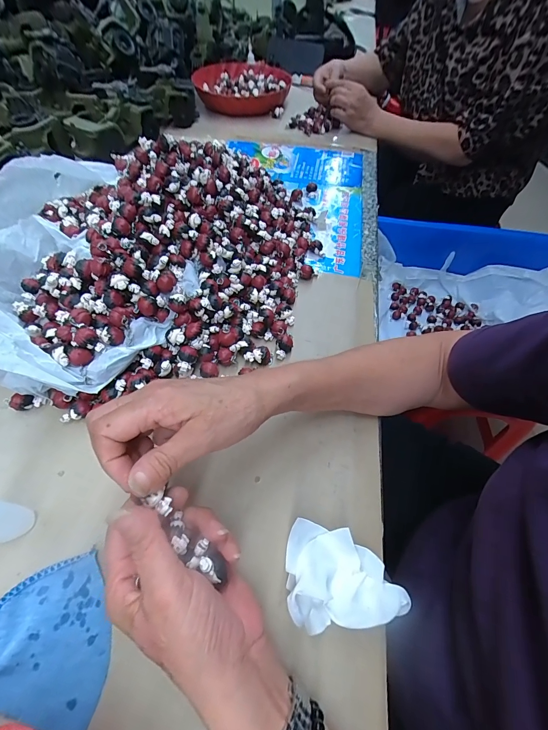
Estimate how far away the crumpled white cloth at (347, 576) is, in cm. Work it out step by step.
Edge pixels: (287, 600), (410, 600)
True size ~ 9.3 cm
Size in pixels = 410 - 287 = 123 px
Focal length ~ 320 px
Depth = focal length * true size / size in pixels = 320 * 9.3 / 123 = 24.2 cm
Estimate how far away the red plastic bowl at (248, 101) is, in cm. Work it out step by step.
Edge pixels: (192, 84), (291, 82)
True size ~ 24.9 cm
Size in pixels = sqrt((291 - 192)**2 + (84 - 82)**2) = 99 px
Depth = focal length * true size / size in pixels = 320 * 24.9 / 99 = 80.5 cm
